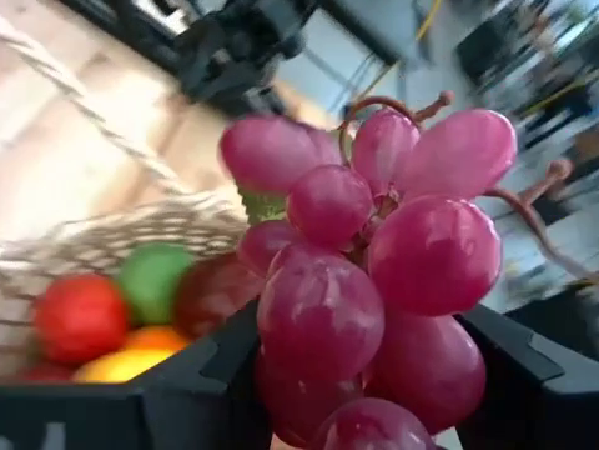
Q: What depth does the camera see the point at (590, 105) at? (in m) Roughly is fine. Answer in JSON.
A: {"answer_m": 3.84}
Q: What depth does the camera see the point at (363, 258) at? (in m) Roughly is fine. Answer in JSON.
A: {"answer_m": 0.08}
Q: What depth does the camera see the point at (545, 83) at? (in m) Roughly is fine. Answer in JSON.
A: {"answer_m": 4.08}
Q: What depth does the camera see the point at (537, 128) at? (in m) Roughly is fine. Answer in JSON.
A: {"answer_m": 4.16}
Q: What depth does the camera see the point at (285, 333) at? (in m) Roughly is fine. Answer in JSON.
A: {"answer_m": 0.07}
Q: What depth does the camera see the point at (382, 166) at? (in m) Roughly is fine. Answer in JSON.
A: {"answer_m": 0.09}
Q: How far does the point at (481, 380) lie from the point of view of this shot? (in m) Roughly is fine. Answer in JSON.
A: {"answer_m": 0.07}
